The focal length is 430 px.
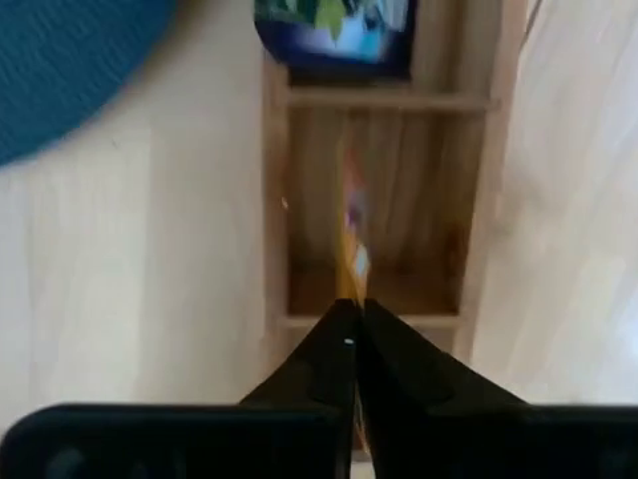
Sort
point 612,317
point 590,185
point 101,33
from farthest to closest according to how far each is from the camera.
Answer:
point 612,317 > point 590,185 > point 101,33

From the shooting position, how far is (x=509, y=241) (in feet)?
0.661

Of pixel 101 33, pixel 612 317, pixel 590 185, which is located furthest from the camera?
pixel 612 317

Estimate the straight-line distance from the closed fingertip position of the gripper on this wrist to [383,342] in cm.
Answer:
3.0

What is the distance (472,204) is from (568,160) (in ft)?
0.216

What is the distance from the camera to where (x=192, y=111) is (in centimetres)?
17.1

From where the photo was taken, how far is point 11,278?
0.610 feet

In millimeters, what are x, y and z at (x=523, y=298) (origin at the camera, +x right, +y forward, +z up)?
(101, 212, -29)

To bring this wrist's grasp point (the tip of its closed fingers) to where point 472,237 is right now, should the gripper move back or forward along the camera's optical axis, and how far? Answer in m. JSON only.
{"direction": "forward", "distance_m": 0.053}

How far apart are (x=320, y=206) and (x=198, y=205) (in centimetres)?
5.2

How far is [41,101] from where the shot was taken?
0.163 meters

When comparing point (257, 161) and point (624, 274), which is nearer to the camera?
point (257, 161)

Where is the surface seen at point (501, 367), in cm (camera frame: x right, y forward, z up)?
(9.6, 22.4, -6.7)

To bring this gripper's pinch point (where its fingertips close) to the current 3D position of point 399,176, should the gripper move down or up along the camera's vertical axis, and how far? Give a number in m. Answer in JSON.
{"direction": "up", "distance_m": 0.047}

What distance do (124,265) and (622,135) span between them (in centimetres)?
22.8

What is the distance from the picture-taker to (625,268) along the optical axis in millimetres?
212

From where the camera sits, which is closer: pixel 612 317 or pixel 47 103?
pixel 47 103

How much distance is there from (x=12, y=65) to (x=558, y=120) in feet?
0.720

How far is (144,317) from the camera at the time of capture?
0.197 metres

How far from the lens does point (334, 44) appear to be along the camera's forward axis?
0.126 metres

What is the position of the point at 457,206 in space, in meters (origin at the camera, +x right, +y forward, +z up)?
(0.057, 0.176, 0.013)

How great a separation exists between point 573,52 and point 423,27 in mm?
65

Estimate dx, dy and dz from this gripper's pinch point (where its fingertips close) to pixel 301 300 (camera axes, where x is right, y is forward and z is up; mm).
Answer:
(-17, 62, -4)

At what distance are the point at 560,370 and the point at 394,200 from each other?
135 mm

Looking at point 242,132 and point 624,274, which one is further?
point 624,274

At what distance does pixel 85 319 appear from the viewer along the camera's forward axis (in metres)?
0.195

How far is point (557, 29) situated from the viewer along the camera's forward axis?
0.569ft
